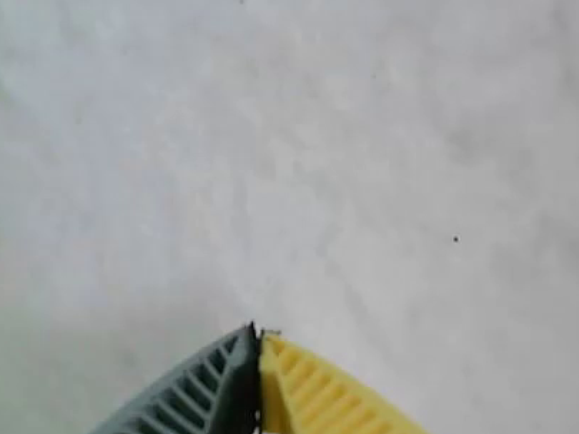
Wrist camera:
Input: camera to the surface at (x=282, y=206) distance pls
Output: 0.154 metres
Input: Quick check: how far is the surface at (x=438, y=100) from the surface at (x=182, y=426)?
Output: 0.098 metres
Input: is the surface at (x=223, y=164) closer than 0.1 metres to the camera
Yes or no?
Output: no
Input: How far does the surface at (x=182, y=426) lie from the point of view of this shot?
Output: 0.099 metres
